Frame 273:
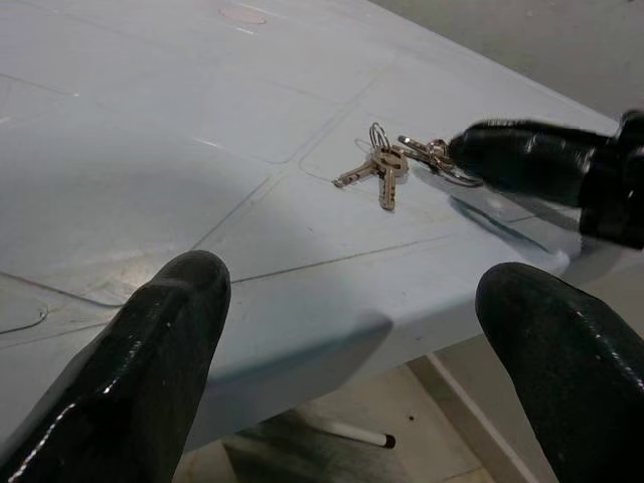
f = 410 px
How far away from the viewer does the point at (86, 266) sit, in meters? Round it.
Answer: 0.13
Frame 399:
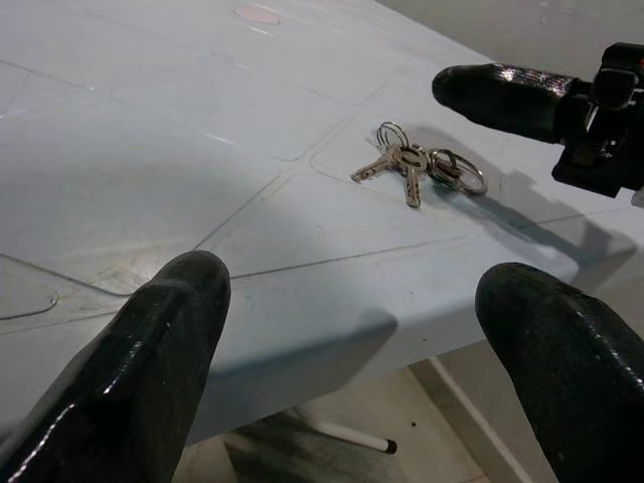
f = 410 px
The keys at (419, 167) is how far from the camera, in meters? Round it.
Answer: 0.24
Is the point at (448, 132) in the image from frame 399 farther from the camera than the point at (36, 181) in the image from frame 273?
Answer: Yes
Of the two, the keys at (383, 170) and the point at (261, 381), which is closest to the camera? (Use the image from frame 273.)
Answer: point at (261, 381)
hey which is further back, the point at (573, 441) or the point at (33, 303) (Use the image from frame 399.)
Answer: point at (33, 303)
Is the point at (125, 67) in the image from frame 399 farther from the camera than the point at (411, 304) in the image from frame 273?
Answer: Yes
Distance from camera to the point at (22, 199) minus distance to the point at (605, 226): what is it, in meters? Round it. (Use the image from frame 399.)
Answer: -0.12
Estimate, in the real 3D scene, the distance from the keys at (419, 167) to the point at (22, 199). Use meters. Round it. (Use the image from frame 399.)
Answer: 0.19
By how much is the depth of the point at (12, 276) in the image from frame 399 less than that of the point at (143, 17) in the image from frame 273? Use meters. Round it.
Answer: 0.22
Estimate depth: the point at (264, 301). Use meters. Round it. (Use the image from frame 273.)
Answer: 0.14
